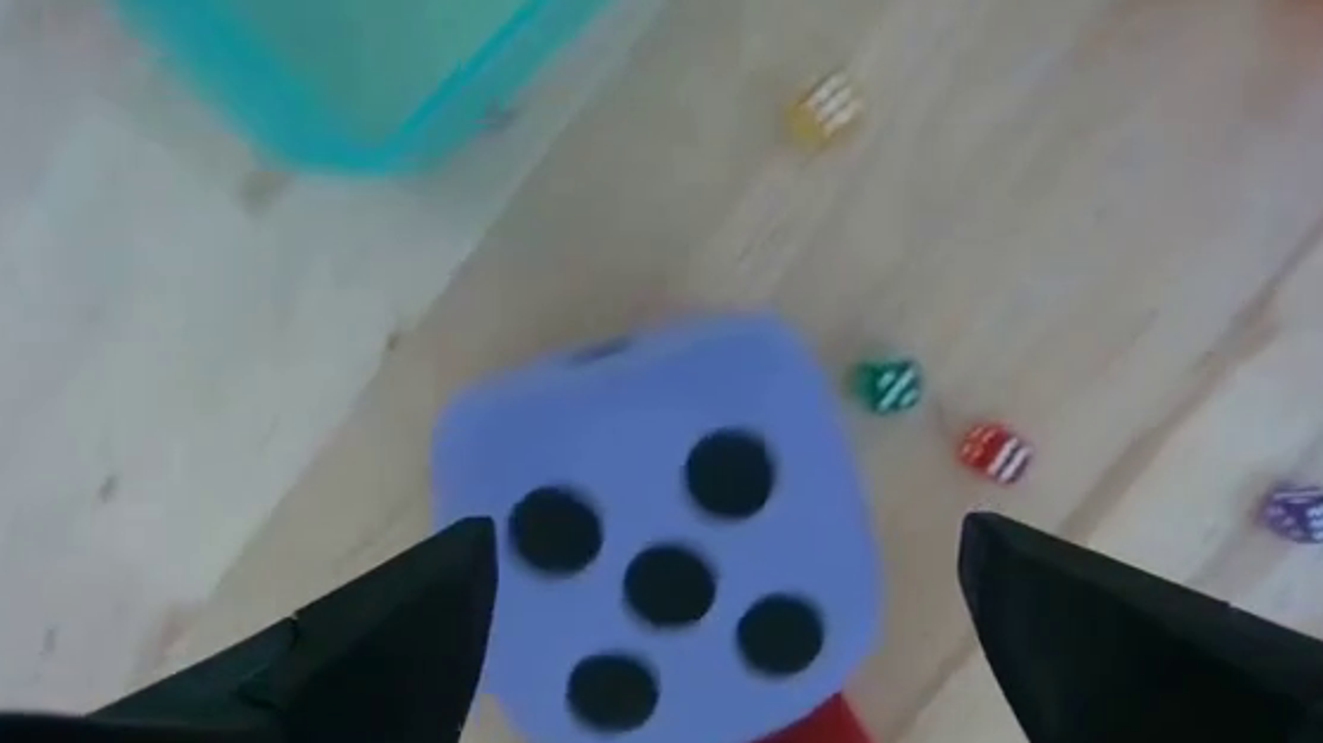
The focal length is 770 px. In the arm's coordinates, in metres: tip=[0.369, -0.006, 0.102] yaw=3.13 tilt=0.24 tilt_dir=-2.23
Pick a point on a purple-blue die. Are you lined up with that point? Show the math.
Purple-blue die: at (663, 530)
Going straight down, the gripper lands at: (693, 491)
Gap right in the image ≈ -0.005 m
Gap up in the image ≈ -0.007 m
Image right, in the arm's axes = (cos(yaw), sin(yaw)) = (cos(3.13), sin(3.13)) = (-1.000, 0.012)
Image up, in the arm's axes = (-sin(yaw), cos(yaw)) = (-0.012, -1.000)
Move = gap right · image right + gap up · image up = -0.005 · (-1.000, 0.012) + (-0.007) · (-0.012, -1.000) = (0.005, 0.007) m
Goal = tip + move = (0.369, -0.006) + (0.005, 0.007) = (0.374, 0.001) m
Length of the move = √(0.005² + 0.007²) = 0.009 m
Lined up (within 0.02 m)? 0.009 < 0.02, so yes
